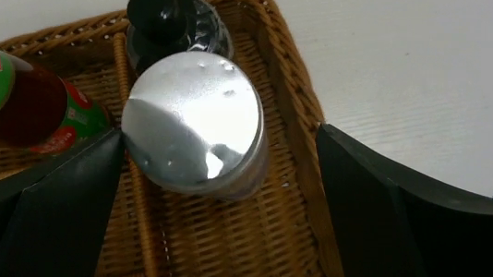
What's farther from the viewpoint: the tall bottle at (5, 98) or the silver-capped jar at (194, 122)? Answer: I think the tall bottle.
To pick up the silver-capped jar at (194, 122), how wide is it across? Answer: About 59 millimetres.
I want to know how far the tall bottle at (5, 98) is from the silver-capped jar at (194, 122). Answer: 106 millimetres or so.
